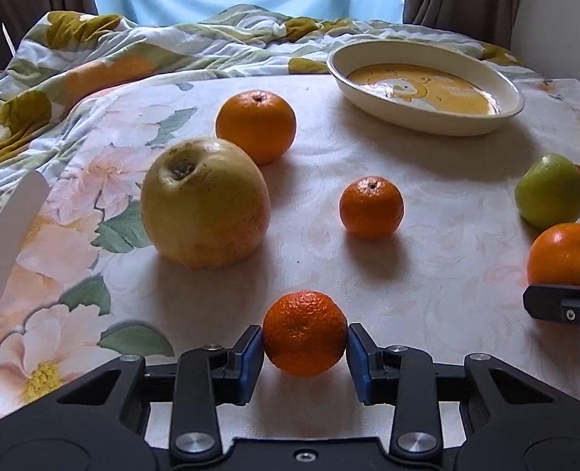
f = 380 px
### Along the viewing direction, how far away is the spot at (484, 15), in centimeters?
120.0 cm.

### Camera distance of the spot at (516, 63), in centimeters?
Looks like 95.3 cm.

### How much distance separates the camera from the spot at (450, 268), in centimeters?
Roughly 20.0 cm from the viewpoint.

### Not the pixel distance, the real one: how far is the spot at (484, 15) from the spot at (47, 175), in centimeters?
Somewhere around 159.5 cm.

